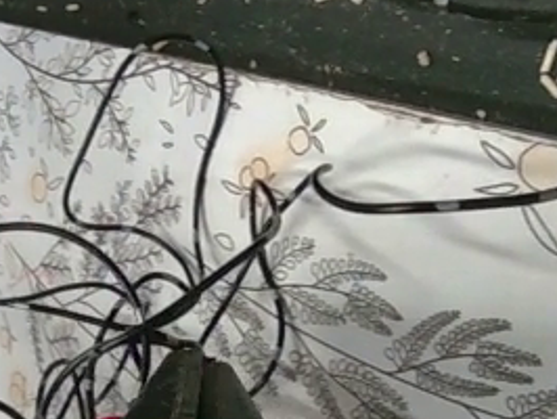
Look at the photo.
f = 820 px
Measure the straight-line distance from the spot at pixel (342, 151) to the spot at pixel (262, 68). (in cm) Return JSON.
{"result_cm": 3.9}
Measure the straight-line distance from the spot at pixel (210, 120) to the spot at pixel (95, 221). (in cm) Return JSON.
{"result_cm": 5.4}
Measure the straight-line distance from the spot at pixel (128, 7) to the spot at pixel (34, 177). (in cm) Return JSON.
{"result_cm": 6.2}
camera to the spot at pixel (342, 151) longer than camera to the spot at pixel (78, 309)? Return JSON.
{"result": false}
